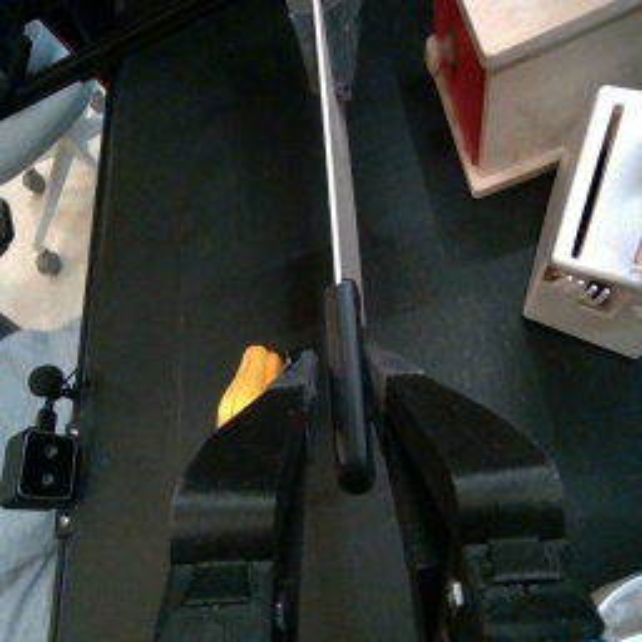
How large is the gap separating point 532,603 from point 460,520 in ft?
0.047

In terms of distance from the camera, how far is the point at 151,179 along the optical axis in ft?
1.541

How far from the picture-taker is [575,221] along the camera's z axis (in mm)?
187

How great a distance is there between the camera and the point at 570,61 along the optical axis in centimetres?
24.0

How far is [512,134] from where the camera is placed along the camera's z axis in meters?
0.282

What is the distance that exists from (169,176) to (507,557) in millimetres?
475

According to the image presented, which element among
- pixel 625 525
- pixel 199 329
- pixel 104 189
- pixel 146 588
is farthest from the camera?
pixel 104 189

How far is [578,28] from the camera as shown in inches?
8.64

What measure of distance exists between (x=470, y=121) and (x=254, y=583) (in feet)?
0.995

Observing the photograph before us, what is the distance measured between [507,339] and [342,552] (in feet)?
0.571

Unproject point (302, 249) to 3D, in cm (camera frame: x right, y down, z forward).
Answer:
(-2.1, -5.0, 38.0)

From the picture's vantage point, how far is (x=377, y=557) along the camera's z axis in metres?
0.279

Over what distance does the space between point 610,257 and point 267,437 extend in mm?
182

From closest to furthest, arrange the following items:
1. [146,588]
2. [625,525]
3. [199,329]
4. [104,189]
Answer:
[625,525], [146,588], [199,329], [104,189]

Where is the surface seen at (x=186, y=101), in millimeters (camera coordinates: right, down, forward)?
(-174, -208, 499)

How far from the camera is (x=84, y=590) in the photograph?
328 millimetres

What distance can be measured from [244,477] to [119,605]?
32.4 centimetres

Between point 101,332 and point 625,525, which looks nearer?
point 625,525

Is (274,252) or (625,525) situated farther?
(274,252)

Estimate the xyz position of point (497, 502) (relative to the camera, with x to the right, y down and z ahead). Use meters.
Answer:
(0.032, 0.025, 0.072)

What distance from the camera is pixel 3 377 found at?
48.6 centimetres

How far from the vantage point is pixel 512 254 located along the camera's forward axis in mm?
323

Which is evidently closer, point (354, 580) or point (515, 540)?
point (515, 540)
